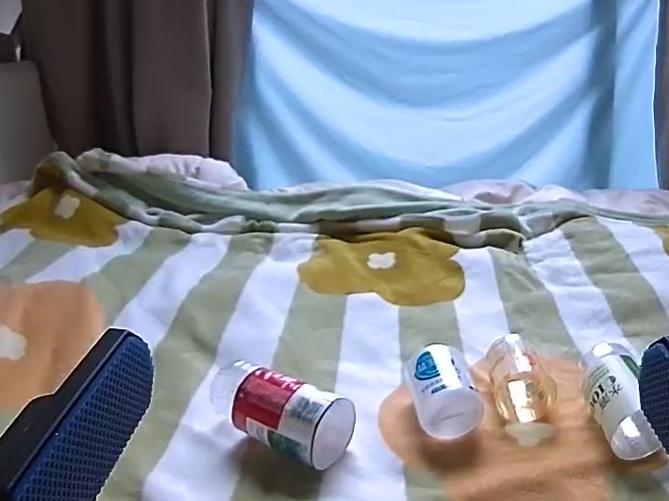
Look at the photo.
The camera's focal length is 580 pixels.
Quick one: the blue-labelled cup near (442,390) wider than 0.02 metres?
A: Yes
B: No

A

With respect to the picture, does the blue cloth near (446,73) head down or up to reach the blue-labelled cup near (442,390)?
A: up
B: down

B

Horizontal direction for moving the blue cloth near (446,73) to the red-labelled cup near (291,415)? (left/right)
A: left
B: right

A

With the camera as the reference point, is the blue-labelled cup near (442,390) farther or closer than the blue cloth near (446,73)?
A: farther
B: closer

B

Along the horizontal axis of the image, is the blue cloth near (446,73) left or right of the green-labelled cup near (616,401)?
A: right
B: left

B

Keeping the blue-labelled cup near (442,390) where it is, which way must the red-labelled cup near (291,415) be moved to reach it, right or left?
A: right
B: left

A

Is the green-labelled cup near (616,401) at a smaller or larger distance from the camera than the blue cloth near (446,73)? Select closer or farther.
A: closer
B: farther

A

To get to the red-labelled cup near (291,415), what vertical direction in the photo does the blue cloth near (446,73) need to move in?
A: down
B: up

A

